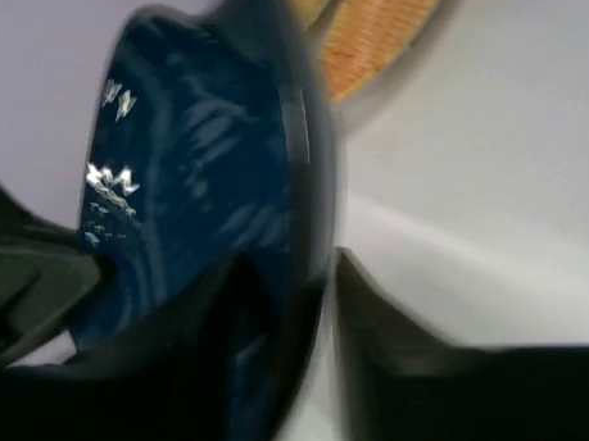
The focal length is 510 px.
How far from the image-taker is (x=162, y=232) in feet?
0.609

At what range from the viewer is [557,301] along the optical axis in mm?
265

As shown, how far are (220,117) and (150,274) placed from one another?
0.069 meters

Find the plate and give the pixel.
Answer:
[198,180]

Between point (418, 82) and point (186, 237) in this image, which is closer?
point (186, 237)

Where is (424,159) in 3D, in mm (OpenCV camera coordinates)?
(92, -43, 357)

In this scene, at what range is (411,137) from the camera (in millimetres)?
372

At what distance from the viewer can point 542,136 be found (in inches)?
11.30

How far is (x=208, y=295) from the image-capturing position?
0.105 metres

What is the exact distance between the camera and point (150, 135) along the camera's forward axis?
0.615 ft

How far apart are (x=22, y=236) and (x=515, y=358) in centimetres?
28.7

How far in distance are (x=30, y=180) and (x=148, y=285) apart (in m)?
0.548

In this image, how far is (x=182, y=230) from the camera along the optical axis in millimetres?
177

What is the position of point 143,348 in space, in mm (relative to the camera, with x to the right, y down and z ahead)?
(-23, 20, 79)

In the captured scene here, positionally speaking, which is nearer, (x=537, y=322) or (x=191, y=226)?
(x=191, y=226)

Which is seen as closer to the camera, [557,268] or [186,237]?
[186,237]

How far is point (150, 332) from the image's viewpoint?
88 mm

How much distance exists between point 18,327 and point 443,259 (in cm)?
24.7
